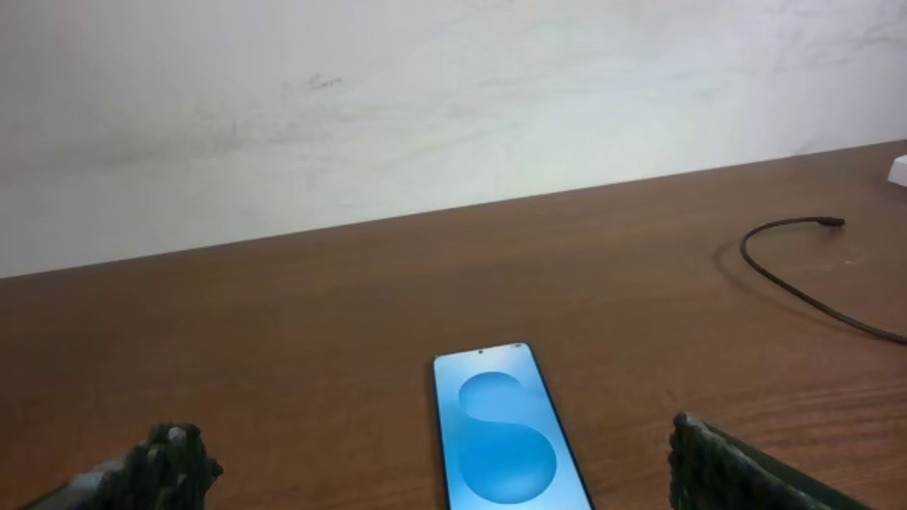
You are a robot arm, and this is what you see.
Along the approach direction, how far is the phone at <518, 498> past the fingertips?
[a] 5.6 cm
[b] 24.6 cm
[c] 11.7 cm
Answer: [c] 11.7 cm
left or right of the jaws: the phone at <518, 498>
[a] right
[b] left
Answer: [a] right
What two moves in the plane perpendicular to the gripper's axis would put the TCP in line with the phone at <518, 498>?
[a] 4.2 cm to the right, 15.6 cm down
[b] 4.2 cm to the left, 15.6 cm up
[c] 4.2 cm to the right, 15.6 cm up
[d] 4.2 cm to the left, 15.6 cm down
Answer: [a] 4.2 cm to the right, 15.6 cm down
